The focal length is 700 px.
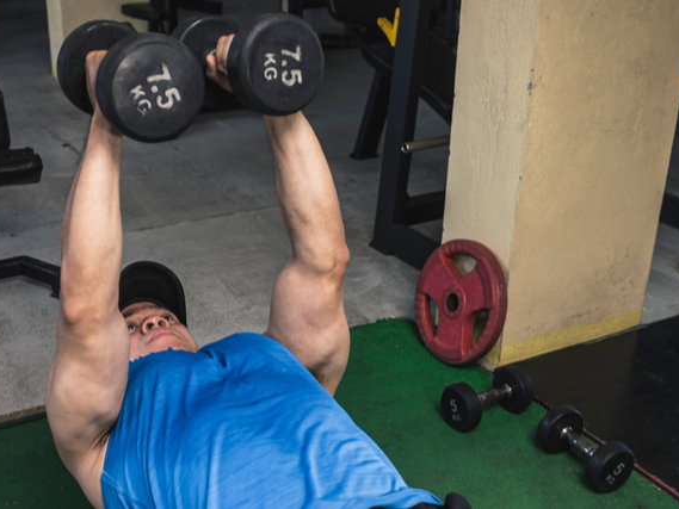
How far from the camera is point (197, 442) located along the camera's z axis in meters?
1.07

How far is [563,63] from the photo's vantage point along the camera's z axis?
184cm

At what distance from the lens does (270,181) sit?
363cm

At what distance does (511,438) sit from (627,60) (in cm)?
107

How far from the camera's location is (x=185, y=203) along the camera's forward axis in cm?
333

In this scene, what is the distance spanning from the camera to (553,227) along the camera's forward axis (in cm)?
203

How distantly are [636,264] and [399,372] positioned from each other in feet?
2.80

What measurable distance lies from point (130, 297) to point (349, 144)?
2.92 meters

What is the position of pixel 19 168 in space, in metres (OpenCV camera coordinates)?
(-1.08, -0.29, 2.32)

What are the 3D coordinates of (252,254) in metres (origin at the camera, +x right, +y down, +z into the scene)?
(-0.35, 0.00, 2.84)

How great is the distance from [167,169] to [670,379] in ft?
8.70

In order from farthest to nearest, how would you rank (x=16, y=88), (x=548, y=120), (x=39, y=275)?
(x=16, y=88)
(x=39, y=275)
(x=548, y=120)

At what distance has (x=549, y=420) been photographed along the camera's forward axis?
1.74 meters

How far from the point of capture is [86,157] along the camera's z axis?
104 centimetres

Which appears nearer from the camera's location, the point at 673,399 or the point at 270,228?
the point at 673,399

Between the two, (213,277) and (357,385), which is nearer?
(357,385)

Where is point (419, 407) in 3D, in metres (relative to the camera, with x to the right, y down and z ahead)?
(0.22, 0.42, 1.95)

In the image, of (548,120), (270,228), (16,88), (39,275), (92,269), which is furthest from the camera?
(16,88)

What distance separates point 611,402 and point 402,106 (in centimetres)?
125

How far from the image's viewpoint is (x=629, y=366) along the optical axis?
7.14 ft

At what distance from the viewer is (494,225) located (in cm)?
203

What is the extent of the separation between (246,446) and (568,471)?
100 centimetres

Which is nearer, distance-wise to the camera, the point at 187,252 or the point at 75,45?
the point at 75,45
